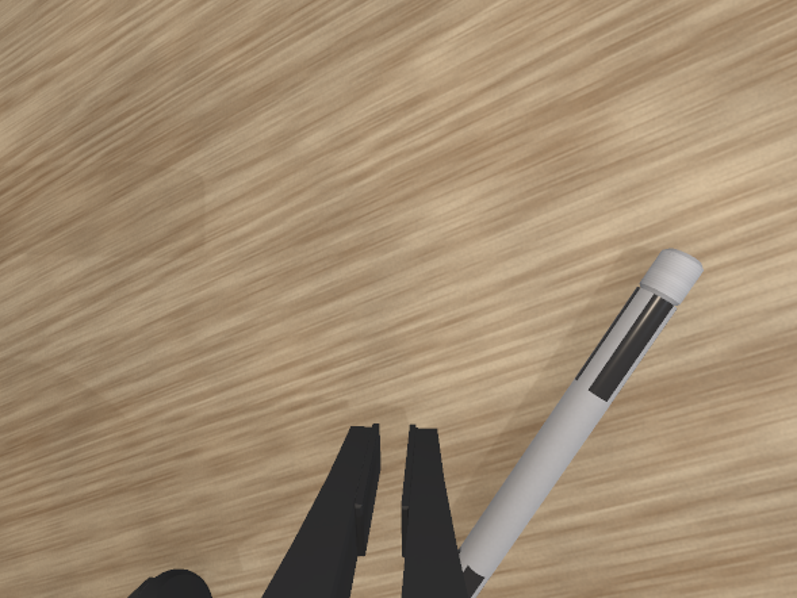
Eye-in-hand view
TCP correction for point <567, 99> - 4.1 cm right / 7.8 cm up.
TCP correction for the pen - 4.0 cm right / 1.4 cm up.
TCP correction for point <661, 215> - 6.0 cm right / 5.3 cm up.
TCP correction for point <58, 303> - 11.9 cm left / 1.5 cm up.
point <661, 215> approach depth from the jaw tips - 1.5 cm.
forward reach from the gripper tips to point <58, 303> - 4.6 cm.
